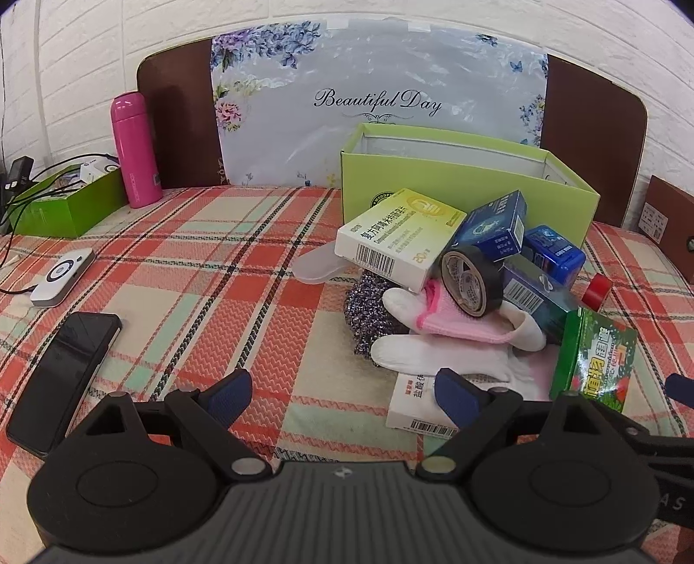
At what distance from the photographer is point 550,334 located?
18.8 centimetres

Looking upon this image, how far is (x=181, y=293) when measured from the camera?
26.3cm

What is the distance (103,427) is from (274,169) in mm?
455

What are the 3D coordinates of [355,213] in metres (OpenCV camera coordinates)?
(0.013, -0.081, 0.320)

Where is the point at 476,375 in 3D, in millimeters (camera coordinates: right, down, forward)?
(74, 45, 163)

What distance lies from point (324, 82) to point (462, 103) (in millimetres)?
188

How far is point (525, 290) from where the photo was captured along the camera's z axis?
0.187m

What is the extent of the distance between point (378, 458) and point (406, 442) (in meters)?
0.019

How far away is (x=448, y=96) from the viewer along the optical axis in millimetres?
353

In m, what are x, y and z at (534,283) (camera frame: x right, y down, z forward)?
(0.127, -0.007, 0.187)

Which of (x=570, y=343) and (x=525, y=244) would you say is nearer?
(x=570, y=343)

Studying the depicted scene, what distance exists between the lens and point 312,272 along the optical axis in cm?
21.5

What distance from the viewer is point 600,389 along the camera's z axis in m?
0.148

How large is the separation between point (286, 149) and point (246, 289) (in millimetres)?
268

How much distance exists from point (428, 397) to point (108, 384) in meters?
0.217

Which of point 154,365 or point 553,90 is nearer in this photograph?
point 154,365

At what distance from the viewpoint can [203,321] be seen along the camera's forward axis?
237 millimetres

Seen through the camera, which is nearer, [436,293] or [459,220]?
[436,293]

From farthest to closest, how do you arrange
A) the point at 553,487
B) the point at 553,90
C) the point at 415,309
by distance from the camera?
the point at 553,90 > the point at 415,309 > the point at 553,487

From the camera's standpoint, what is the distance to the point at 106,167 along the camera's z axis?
44.2 cm

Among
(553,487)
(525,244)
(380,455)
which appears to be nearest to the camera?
(553,487)

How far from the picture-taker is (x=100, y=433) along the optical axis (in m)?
0.066

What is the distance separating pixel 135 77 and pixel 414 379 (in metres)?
0.630
